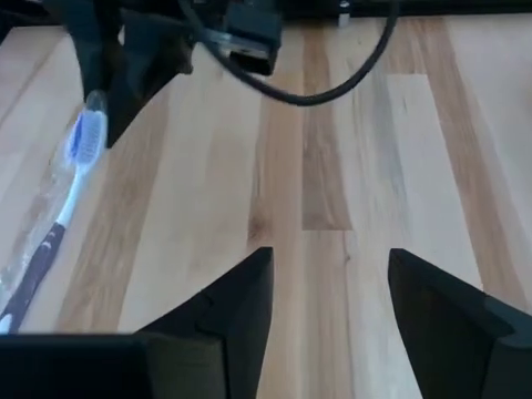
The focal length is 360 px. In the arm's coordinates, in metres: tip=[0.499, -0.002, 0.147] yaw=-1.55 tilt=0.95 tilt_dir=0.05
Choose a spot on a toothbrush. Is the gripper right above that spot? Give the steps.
Toothbrush: at (87, 145)
Where the gripper would land: (322, 358)
Offset right in the picture ≈ -0.126 m
Offset up in the picture ≈ 0.085 m
Picture right, in the arm's axes = (cos(yaw), sin(yaw)) = (cos(-1.55), sin(-1.55)) = (0.021, -1.000)
Picture up, in the arm's axes = (-sin(yaw), cos(yaw)) = (1.000, 0.021)
Move = offset right · picture right + offset up · picture up = -0.126 · (0.021, -1.000) + 0.085 · (1.000, 0.021) = (0.082, 0.128) m
New position = tip + move = (0.499, -0.002) + (0.082, 0.128) = (0.581, 0.126) m
Distance to move = √(0.082² + 0.128²) = 0.152 m
Lined up (within 0.02 m)? 0.152 ≥ 0.02, so no
